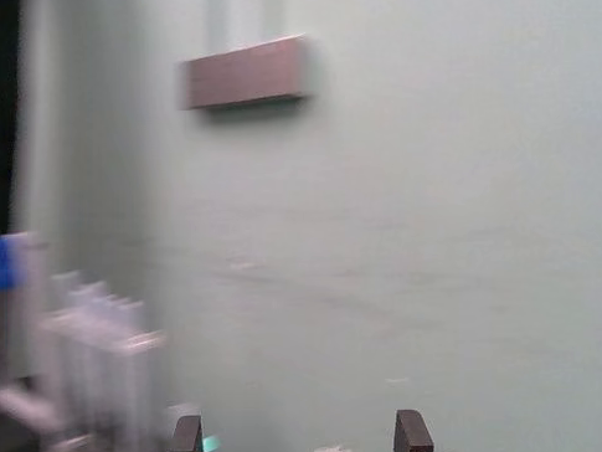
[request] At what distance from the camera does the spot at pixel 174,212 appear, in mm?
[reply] 1047 millimeters
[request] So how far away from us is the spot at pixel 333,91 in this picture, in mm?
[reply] 789 millimeters
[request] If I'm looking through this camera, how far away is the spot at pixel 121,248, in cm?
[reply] 118.0 centimeters
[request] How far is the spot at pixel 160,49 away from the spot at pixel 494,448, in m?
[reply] 0.954 meters
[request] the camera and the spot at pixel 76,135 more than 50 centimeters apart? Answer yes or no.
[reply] yes
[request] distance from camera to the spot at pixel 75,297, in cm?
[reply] 58.7 centimeters
